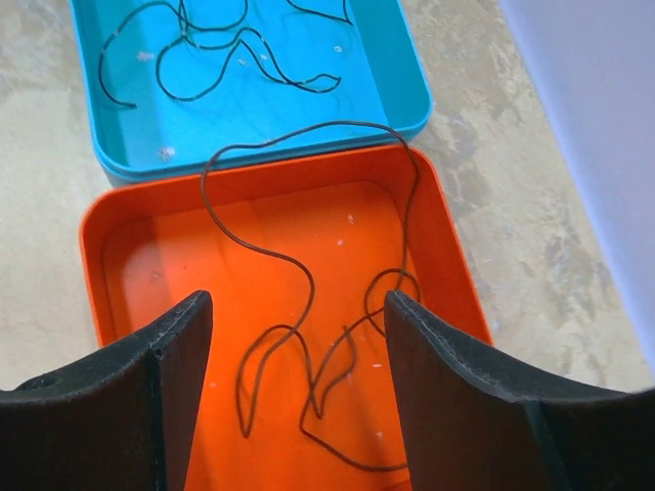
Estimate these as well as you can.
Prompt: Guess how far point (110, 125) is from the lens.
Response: ~26.0 cm

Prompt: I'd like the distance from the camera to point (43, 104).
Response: ~25.4 cm

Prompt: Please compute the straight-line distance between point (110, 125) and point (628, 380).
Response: ~38.4 cm

